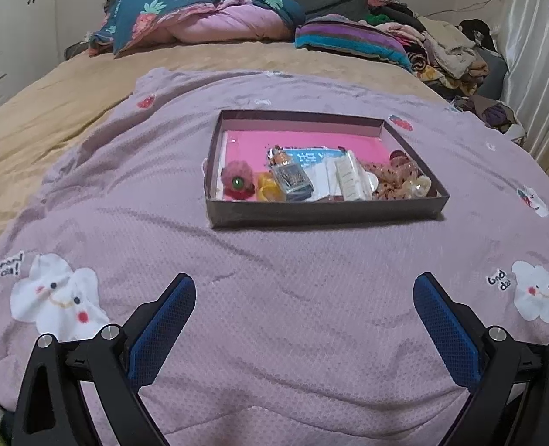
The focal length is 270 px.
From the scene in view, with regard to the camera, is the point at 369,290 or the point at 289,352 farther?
the point at 369,290

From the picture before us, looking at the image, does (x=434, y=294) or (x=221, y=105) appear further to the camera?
(x=221, y=105)

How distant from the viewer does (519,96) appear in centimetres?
112.4

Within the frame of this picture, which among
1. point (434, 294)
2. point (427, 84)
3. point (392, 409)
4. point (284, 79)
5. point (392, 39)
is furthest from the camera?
point (427, 84)

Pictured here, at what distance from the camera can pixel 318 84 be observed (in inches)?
24.86

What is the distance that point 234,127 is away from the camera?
0.43 m

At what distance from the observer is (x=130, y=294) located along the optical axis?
21.7cm

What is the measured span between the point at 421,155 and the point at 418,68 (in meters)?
1.43

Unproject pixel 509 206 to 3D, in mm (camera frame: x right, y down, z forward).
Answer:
(431, -21, 354)

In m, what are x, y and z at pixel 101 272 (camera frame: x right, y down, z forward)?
(-0.175, 0.052, 0.228)

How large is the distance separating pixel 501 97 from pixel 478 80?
24.5cm

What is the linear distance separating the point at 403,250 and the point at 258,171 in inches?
8.01

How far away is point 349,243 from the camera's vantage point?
280mm

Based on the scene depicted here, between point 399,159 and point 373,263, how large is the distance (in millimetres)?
166

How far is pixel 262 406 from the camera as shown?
0.540 ft

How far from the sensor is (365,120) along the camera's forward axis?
0.45 m

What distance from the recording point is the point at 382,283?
0.807 feet
